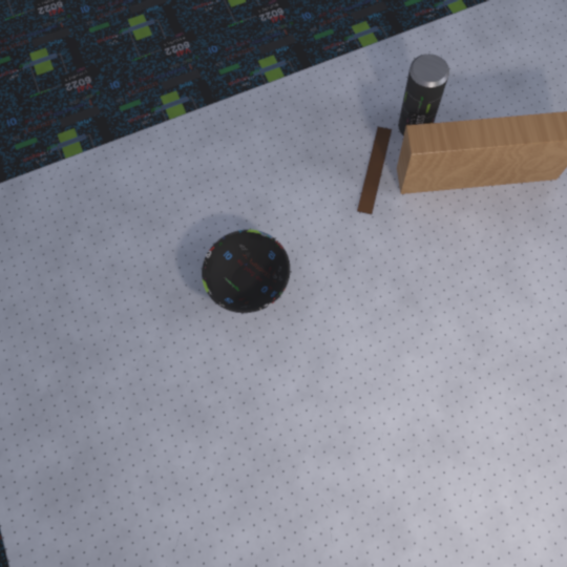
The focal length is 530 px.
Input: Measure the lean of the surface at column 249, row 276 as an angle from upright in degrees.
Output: 90
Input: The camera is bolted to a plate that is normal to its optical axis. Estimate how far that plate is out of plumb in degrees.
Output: 72
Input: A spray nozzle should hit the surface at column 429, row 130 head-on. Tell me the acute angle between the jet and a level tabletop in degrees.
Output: 90
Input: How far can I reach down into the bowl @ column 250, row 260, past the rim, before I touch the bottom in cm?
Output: 4.6
